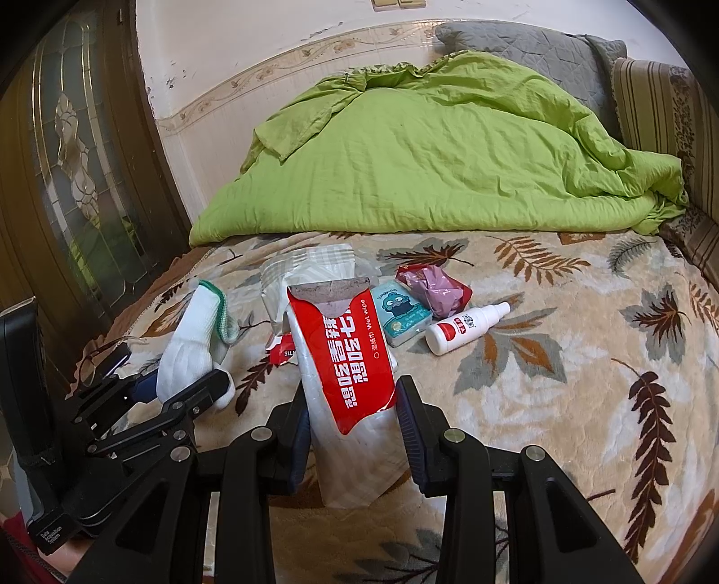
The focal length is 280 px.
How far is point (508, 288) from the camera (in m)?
0.31
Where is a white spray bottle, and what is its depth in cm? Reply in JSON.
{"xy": [465, 327], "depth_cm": 24.1}
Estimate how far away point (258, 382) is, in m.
0.26
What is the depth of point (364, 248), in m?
0.47
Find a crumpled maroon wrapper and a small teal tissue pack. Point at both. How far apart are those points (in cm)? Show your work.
Crumpled maroon wrapper: pixel (433, 289), depth ≈ 26.8 cm
Small teal tissue pack: pixel (399, 316), depth ≈ 27.9 cm
Offset across the image ≈ 4.3 cm
Depth offset = 27.9 - 26.8 = 1.1 cm
Distance = √(offset across the image² + depth offset²) = √(4.3² + 1.1²) = 4.4 cm
